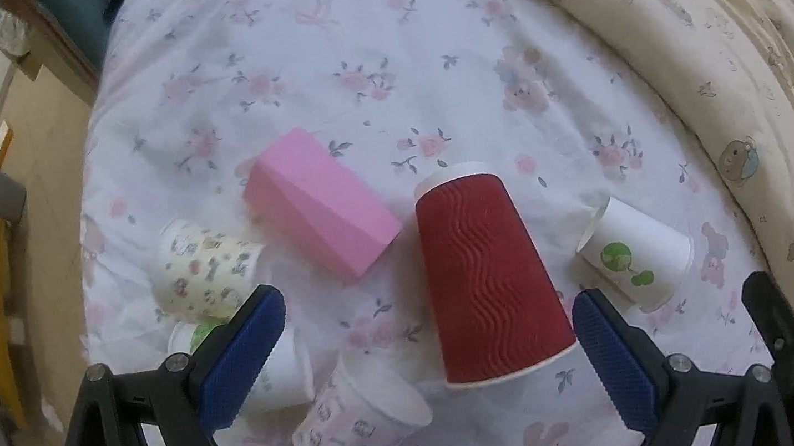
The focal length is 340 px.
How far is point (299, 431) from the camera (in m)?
0.159
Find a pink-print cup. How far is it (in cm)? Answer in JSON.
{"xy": [365, 410], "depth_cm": 15.3}
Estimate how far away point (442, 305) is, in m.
0.191
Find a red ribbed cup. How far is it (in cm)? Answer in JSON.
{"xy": [501, 317], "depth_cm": 16.7}
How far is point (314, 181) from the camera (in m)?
0.197
